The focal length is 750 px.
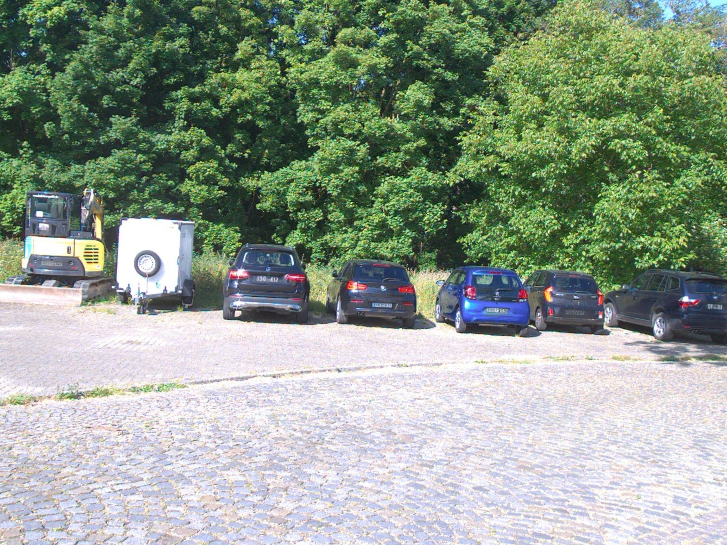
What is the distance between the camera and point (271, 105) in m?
32.8

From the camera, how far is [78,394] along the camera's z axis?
25.3 feet

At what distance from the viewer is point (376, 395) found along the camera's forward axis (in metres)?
8.54

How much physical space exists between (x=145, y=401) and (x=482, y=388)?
4.11m

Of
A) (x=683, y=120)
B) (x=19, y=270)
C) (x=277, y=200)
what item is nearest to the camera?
(x=19, y=270)

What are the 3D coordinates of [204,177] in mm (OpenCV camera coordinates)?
(-6028, -3435, 28144)

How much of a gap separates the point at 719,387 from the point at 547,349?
13.1 ft

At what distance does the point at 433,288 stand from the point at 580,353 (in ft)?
25.6

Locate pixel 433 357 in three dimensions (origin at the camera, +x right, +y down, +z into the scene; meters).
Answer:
(1.12, 1.31, 12.16)

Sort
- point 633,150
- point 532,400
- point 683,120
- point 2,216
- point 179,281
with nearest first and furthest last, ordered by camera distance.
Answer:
point 532,400
point 179,281
point 633,150
point 2,216
point 683,120

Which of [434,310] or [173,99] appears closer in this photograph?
[434,310]

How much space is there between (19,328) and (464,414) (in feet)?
29.1

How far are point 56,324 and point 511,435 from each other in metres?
9.85

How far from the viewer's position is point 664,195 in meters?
25.4

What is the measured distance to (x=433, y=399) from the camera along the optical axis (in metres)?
8.42

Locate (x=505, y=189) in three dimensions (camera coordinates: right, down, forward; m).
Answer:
(5.35, -2.99, 28.26)

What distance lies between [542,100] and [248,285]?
49.1ft

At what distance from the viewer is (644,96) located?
24.2 m

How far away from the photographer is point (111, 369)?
9367mm

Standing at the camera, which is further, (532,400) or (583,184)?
(583,184)

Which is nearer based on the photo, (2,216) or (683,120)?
(2,216)

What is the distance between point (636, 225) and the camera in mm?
25275

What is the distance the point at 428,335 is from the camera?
15.5 meters
